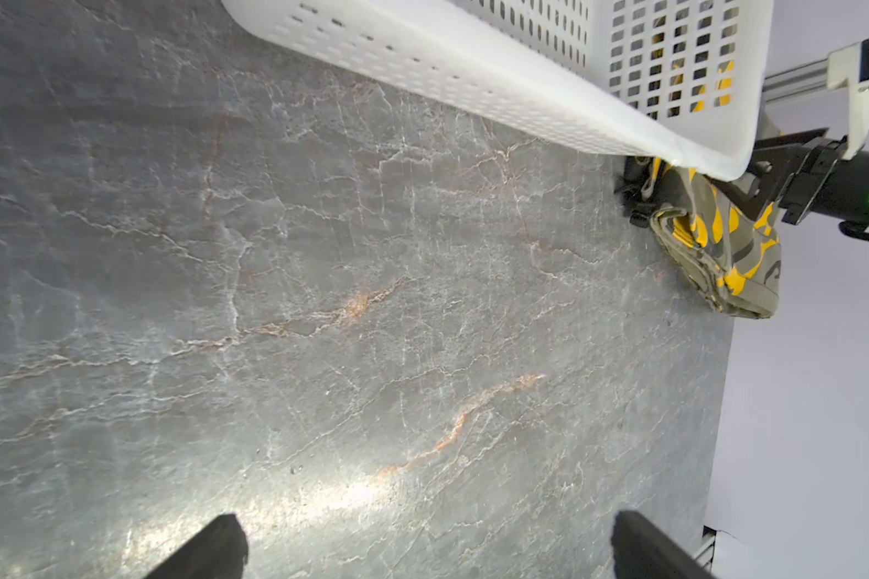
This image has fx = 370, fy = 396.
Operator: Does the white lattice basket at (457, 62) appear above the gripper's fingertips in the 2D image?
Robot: yes
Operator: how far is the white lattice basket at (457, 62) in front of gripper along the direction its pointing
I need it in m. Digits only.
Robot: 0.07
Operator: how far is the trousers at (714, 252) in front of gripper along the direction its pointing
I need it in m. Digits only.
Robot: 0.31
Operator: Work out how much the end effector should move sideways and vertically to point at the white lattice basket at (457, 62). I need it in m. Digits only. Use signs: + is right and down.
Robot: 0.01, -0.10
